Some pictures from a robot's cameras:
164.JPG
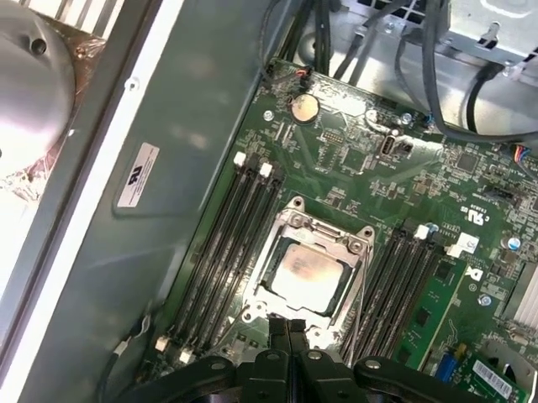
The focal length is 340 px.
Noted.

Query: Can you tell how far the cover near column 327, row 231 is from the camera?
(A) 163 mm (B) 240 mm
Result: B
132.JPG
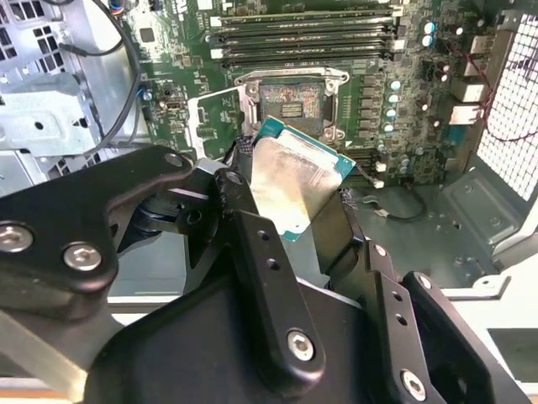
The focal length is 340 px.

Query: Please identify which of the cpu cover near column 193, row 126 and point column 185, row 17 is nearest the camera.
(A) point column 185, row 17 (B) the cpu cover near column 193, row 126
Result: A
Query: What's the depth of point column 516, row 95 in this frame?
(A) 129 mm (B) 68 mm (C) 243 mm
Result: C
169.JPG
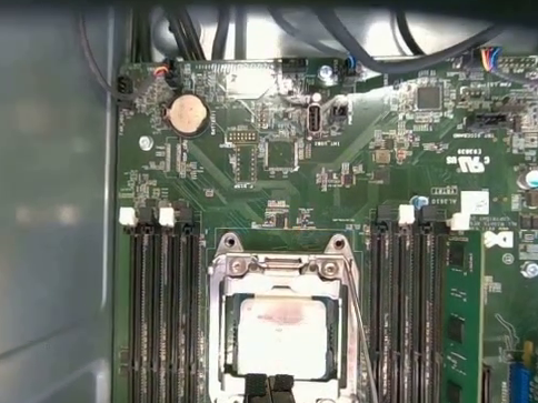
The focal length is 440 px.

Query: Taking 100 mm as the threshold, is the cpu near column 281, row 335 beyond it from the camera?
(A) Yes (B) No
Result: A
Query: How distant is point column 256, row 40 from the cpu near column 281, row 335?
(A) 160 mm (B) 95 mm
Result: A
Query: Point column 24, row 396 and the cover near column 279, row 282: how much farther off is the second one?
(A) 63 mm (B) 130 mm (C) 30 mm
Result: A
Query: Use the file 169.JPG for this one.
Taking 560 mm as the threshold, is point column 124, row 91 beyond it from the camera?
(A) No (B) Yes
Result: A
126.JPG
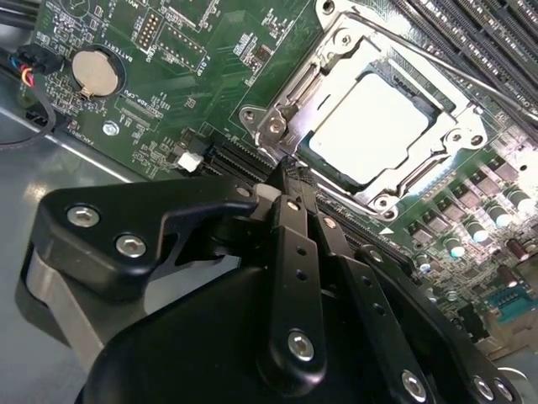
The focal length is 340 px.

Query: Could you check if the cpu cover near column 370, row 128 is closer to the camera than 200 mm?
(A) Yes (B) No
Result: A
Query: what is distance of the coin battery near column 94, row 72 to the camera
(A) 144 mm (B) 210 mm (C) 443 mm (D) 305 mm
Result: A
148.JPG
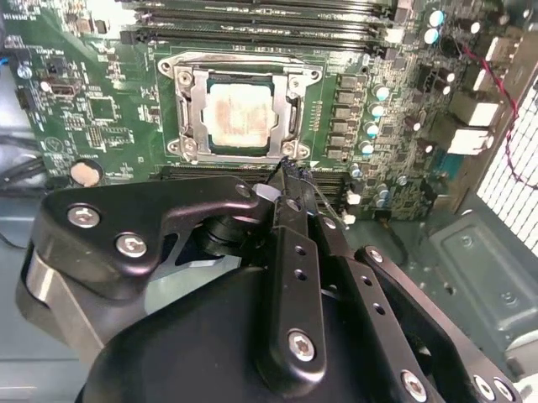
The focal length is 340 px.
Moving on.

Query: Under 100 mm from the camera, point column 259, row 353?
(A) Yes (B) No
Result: A
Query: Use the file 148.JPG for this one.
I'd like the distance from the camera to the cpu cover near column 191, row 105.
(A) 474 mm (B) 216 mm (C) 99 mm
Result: B
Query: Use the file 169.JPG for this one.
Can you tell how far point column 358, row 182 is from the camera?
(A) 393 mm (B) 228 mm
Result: B
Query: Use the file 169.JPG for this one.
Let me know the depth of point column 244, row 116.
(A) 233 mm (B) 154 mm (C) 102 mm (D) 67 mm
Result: A
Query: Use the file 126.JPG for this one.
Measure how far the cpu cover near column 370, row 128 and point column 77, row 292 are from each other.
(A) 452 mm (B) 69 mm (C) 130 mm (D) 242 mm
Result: C
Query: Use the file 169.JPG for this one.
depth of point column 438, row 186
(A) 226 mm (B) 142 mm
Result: A
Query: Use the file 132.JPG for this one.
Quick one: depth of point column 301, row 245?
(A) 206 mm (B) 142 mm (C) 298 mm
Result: C
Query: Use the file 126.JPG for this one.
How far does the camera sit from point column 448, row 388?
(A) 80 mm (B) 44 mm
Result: A
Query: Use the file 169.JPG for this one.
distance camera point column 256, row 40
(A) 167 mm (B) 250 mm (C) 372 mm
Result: B
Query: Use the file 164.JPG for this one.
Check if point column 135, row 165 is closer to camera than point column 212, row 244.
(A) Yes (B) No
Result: A
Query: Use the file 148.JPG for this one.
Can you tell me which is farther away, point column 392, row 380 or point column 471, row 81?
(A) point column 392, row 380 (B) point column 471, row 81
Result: B
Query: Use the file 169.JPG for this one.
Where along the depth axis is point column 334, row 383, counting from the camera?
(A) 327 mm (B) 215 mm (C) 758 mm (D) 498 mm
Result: B
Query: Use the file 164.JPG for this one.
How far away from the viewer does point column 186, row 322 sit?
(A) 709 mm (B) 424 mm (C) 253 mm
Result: C
